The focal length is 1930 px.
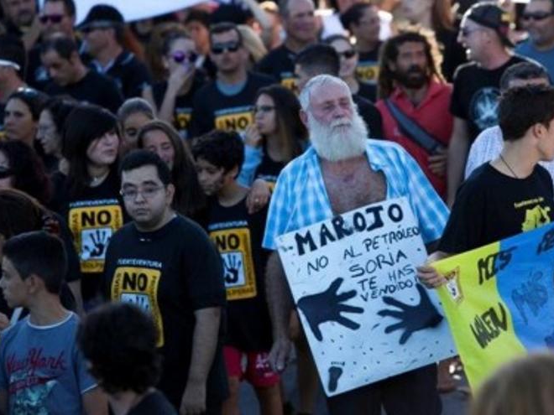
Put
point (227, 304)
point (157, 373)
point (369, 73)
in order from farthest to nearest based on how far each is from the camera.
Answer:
point (369, 73) → point (227, 304) → point (157, 373)

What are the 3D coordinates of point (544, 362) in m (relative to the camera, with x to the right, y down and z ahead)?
(0.59, 0.34, 4.27)

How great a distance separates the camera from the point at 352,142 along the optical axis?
8.49m

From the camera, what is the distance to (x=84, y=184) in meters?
9.95

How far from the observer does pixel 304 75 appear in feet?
38.7

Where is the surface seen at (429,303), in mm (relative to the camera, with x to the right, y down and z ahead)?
(666, 418, 8421)

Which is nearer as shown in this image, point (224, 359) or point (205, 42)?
point (224, 359)

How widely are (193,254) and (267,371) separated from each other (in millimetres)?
1894

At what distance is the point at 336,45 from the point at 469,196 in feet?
18.6

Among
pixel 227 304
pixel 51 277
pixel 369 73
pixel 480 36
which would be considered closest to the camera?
pixel 51 277

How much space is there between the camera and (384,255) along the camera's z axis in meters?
8.40

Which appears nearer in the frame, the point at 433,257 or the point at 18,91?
the point at 433,257

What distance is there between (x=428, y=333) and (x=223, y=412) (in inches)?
64.8

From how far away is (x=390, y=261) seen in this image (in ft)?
27.6

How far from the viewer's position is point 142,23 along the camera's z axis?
18006 millimetres

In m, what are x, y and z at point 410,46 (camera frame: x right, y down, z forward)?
(0.84, -1.01, 12.13)

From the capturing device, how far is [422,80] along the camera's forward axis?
1207cm

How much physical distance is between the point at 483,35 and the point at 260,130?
1791mm

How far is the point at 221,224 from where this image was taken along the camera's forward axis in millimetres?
9841

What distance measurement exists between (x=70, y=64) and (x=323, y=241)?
5.46 metres

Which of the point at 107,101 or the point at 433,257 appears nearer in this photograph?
the point at 433,257

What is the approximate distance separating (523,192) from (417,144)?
154 inches

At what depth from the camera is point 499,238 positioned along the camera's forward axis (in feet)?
26.4
